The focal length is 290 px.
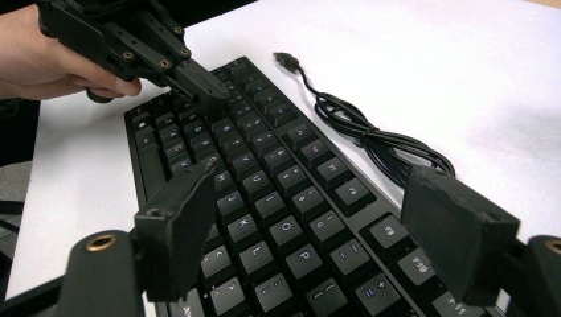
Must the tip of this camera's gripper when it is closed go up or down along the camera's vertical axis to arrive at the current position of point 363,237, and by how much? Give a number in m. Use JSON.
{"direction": "down", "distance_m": 0.032}

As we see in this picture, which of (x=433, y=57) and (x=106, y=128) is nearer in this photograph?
(x=433, y=57)

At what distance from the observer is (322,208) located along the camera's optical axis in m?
0.153

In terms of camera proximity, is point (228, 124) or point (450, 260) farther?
point (228, 124)

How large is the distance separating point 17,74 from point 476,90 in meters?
0.349

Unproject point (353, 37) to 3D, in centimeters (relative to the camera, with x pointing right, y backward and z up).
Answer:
(7.9, -30.7, 13.0)

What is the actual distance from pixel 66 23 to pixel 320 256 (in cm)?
21.1

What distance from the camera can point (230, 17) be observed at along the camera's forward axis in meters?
0.415

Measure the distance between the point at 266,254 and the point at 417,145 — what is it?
0.113 meters

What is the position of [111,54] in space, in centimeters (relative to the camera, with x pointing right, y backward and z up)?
(-11.3, -19.2, 7.0)

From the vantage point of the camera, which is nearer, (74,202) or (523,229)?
(523,229)

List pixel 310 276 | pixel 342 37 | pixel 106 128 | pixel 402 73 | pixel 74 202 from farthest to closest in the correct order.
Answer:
1. pixel 342 37
2. pixel 106 128
3. pixel 402 73
4. pixel 74 202
5. pixel 310 276

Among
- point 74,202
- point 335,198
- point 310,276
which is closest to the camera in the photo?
point 310,276

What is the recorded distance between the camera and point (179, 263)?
6.7cm

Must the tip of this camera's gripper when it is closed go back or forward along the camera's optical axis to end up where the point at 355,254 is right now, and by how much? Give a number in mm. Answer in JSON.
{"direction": "forward", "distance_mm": 19}

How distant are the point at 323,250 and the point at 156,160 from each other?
13.6 centimetres

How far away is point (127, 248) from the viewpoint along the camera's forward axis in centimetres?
6.0

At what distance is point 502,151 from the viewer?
177mm

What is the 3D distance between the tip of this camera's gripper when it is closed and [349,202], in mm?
48

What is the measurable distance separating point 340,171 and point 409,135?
0.072 meters

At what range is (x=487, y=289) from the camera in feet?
0.212

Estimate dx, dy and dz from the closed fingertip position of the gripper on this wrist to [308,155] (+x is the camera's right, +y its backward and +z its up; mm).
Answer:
(9, -64, 9)

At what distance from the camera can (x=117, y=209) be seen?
20.7cm

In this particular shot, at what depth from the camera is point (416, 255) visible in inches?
4.91

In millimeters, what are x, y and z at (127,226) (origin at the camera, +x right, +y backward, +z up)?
(-104, -195, -46)

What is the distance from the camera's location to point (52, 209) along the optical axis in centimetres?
22.0

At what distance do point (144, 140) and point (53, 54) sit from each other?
0.277ft
